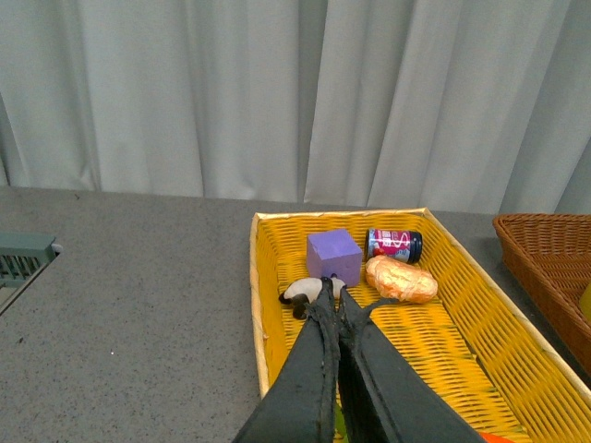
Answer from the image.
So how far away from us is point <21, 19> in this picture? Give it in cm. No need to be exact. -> 57 cm
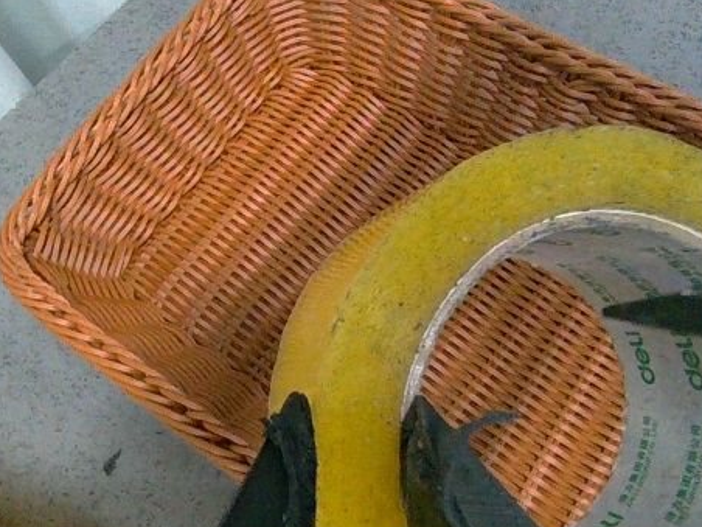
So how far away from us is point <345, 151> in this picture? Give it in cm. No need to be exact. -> 34 cm
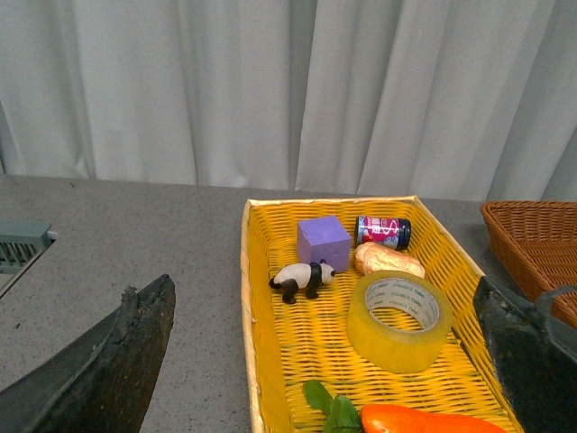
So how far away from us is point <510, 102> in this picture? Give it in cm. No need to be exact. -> 62 cm
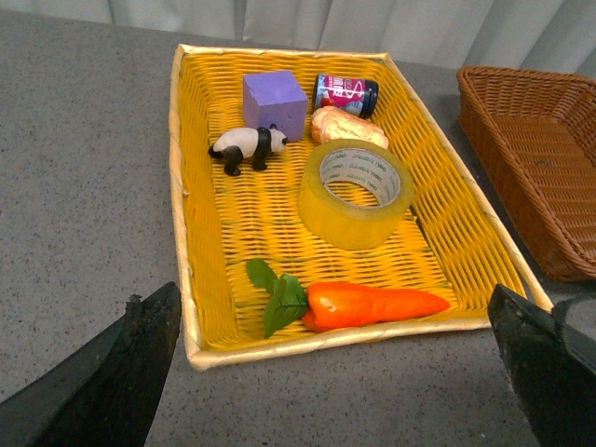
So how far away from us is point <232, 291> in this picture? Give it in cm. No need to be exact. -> 31 cm
